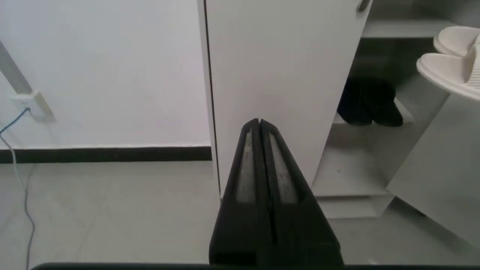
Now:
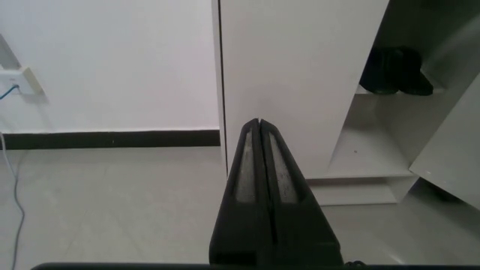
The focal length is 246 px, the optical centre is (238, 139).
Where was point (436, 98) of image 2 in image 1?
[406, 128]
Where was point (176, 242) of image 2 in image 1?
[173, 253]
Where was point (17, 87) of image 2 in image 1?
[29, 109]
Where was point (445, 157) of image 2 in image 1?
[414, 181]
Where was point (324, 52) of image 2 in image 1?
[300, 96]
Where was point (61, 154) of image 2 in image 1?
[67, 167]
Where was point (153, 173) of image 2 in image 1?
[152, 187]
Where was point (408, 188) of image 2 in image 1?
[386, 205]
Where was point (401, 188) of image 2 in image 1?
[380, 205]
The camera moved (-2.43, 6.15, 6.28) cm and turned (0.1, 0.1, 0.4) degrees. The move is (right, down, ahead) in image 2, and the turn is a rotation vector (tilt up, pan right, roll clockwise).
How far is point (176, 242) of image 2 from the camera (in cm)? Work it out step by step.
In image 1: (173, 253)
Lens distortion: small
Without the rotation = (173, 253) rotated by (-0.1, -0.1, -0.4) degrees = (173, 254)
Shift in y = 254 − 242 = 12 px
Pixels from centre = 254 − 139 = 115 px
Depth = (focal length × move down − pixels from centre × move ahead) / shift = (246 × 6.15 − 115 × 6.28) / 12 = (1512.9 − 722.2) / 12 = 790.7 / 12 = 65.9 cm
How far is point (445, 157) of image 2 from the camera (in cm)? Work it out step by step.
In image 1: (414, 181)
Lens distortion: small
Without the rotation = (414, 181) rotated by (-0.1, -0.1, -0.4) degrees = (414, 180)
Shift in x = 414 − 445 = -31 px
Pixels from centre = 414 − 238 = 176 px
Depth = (focal length × move right − pixels from centre × move ahead) / shift = (246 × (-2.43) − 176 × 6.28) / (-31) = (-597.78 − 1105.28) / (-31) = -1703.06 / (-31) = 54.9 cm
